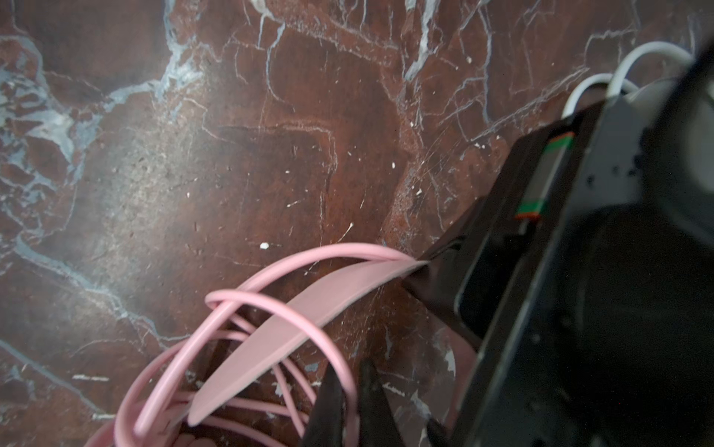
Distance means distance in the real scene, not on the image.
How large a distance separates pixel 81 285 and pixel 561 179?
206mm

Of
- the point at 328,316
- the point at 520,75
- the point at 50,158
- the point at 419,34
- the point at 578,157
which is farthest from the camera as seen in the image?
the point at 520,75

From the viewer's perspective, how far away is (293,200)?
0.511 ft

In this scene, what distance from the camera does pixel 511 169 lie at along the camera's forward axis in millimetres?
85

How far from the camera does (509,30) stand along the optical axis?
197 mm

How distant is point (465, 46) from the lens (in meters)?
0.187

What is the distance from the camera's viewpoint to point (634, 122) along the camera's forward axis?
71mm

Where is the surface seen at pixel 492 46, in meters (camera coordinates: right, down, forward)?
(0.112, -0.128, 0.193)

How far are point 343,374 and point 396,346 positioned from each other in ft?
0.360

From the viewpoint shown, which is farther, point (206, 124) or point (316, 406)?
point (206, 124)

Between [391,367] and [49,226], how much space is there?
208 mm

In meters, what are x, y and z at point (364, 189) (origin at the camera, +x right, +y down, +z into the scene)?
(0.011, -0.022, 0.168)

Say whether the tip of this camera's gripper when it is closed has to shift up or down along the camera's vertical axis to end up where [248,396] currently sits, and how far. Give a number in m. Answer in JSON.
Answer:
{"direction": "down", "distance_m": 0.046}

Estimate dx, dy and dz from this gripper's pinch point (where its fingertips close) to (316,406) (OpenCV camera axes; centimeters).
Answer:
(-0.8, -0.4, -2.5)

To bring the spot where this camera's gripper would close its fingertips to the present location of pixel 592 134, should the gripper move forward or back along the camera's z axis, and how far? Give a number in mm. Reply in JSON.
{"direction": "back", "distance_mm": 27}

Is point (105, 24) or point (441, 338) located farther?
point (441, 338)

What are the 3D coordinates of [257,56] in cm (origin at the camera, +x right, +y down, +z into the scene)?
(-5.3, -9.3, 14.9)

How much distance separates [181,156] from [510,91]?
0.237 m

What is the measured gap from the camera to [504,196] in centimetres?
8.0

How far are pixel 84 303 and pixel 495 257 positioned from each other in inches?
7.44

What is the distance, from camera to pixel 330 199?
0.162 meters

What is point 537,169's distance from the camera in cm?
7.6

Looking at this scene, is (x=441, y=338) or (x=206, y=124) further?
(x=441, y=338)

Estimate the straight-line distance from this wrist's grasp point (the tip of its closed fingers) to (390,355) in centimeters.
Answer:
9.3

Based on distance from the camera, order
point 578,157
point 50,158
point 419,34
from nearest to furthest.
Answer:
1. point 578,157
2. point 50,158
3. point 419,34

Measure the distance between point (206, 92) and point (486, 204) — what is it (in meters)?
0.153

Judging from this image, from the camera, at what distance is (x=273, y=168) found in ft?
0.500
